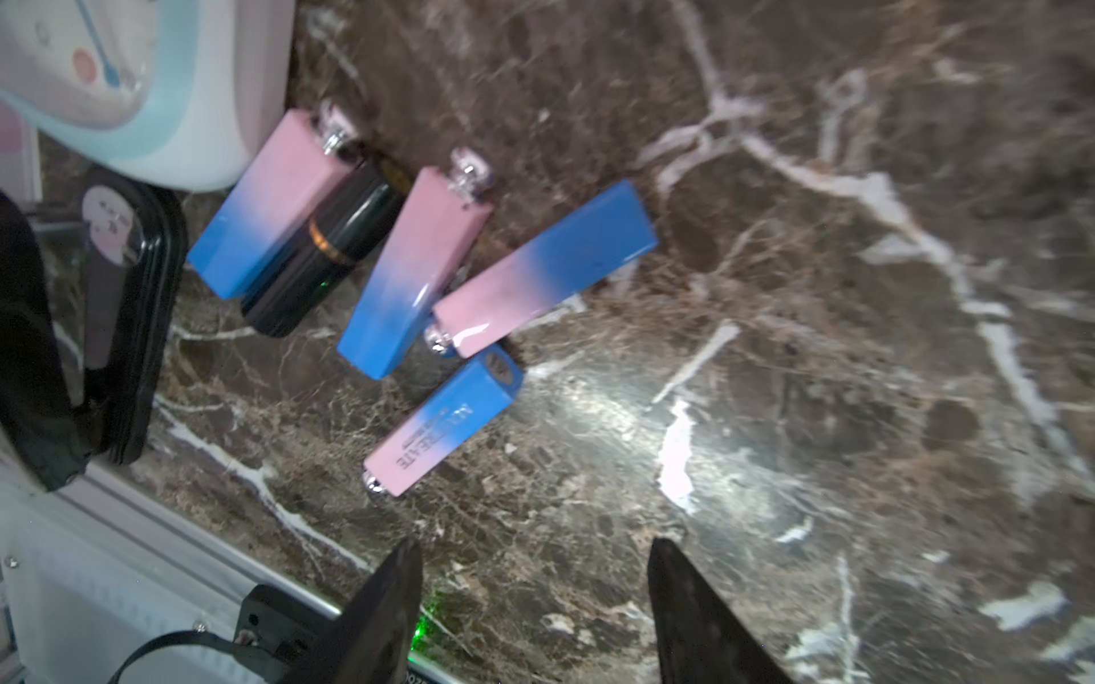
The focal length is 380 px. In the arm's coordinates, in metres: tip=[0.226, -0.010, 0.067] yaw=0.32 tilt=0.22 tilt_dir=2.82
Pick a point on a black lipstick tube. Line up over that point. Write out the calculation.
Black lipstick tube: pixel (328, 248)
Going straight down, the gripper lands at: (562, 425)
Offset right in the image ≈ -0.074 m
Offset up in the image ≈ 0.065 m
Image right, in the arm's axes = (cos(yaw), sin(yaw)) = (cos(0.32), sin(0.32)) = (0.949, 0.315)
Image up, in the arm's axes = (-sin(yaw), cos(yaw)) = (-0.315, 0.949)
Move = offset right × image right + offset up × image up = -0.074 × (0.949, 0.315) + 0.065 × (-0.315, 0.949) = (-0.091, 0.038) m
New position = tip + move = (0.226, -0.010) + (-0.091, 0.038) = (0.135, 0.028) m
Length of the move = √((-0.091)² + 0.038²) = 0.099 m
Lined up before the move (within 0.02 m)? 0.099 ≥ 0.02, so no
